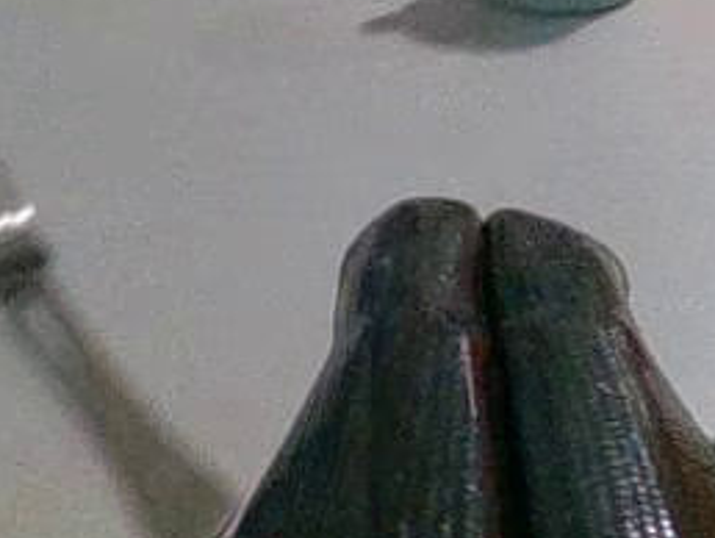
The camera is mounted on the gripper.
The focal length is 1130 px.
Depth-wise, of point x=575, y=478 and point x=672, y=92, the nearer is point x=575, y=478.
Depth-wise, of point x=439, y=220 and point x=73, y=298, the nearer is point x=439, y=220.
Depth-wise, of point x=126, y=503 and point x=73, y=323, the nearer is point x=126, y=503.
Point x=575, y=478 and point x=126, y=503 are 22.7 centimetres apart.
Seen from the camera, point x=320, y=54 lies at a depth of 49.2 centimetres.
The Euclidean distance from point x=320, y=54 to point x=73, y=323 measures 20.3 centimetres.
